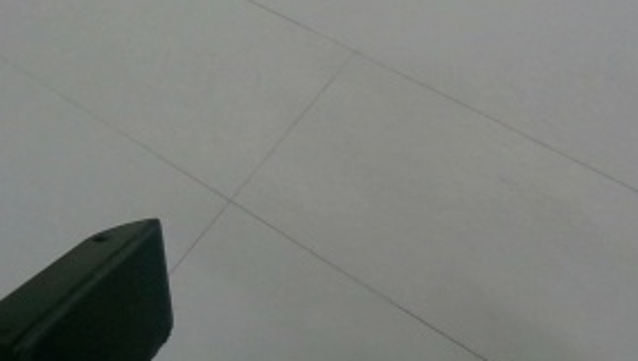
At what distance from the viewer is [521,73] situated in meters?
0.22

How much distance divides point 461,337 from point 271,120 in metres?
0.12

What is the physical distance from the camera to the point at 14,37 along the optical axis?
0.26 meters

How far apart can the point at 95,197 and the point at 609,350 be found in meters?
0.21

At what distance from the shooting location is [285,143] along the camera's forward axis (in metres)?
0.22

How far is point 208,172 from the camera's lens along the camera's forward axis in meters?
0.21

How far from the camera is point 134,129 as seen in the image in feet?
0.74

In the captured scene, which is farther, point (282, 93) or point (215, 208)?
point (282, 93)

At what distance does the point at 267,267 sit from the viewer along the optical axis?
191 millimetres

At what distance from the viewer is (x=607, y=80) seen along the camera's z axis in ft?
0.71

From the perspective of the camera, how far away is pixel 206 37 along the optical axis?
0.813ft

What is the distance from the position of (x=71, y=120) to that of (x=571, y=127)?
222 mm

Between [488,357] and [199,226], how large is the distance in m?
0.12

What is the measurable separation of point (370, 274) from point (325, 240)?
0.02m

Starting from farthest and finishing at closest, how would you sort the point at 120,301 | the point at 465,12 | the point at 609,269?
the point at 465,12, the point at 609,269, the point at 120,301

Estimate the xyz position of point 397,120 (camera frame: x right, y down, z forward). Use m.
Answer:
(0.035, -0.026, 0.216)

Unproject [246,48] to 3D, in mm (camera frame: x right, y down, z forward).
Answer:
(-34, -63, 243)

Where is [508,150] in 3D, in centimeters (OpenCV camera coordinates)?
(8.1, -1.3, 20.5)

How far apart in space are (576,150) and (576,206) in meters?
0.03

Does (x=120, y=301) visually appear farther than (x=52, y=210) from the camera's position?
No

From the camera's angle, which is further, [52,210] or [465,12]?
[465,12]

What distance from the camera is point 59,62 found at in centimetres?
24.8

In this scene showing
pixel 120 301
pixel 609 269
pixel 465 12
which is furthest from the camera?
pixel 465 12
